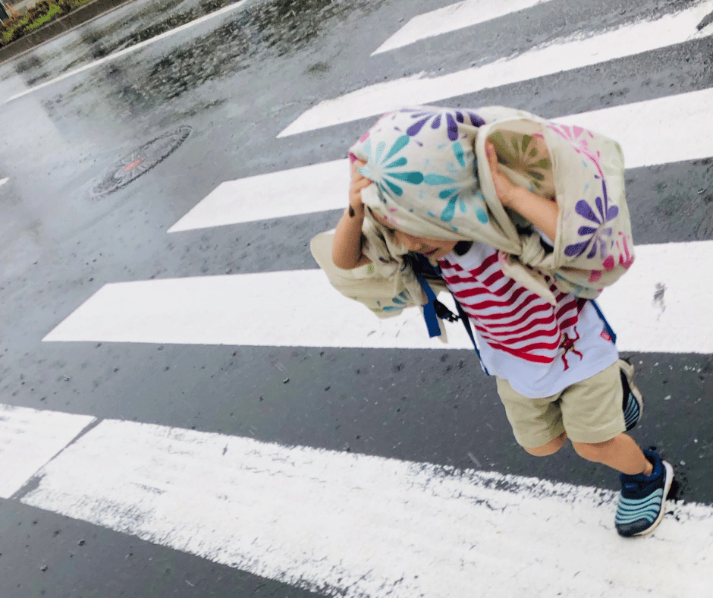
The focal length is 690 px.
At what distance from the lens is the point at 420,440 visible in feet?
9.25

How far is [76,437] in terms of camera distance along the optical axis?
3830mm

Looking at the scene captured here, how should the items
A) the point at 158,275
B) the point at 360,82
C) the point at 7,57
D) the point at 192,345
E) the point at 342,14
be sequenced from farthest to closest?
the point at 7,57 → the point at 342,14 → the point at 360,82 → the point at 158,275 → the point at 192,345

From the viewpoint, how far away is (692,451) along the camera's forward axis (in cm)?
226

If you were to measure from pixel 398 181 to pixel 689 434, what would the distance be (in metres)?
1.51

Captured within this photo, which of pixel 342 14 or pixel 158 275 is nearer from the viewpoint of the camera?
pixel 158 275

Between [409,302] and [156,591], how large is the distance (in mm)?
1752

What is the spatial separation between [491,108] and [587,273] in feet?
1.36

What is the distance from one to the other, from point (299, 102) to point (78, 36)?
12738 mm

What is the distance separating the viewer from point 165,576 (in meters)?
2.79

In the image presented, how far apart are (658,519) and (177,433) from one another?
230 cm

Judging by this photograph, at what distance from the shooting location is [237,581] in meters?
2.61

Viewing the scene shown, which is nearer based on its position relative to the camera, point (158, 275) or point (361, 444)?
point (361, 444)

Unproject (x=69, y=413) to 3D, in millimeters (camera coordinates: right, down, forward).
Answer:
(-1683, 669, 4070)

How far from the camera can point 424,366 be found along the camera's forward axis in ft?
10.3

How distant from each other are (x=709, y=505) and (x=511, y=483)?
2.07 ft

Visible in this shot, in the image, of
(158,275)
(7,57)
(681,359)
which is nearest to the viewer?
(681,359)

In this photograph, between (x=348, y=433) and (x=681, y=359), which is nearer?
(x=681, y=359)

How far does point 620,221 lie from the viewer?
1484 millimetres

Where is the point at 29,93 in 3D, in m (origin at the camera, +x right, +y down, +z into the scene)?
(-6.31, -3.96, 13.39)

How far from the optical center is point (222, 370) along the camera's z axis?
12.4ft

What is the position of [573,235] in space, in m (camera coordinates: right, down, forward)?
(0.44, -0.13, 1.40)

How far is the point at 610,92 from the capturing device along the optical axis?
14.1 ft
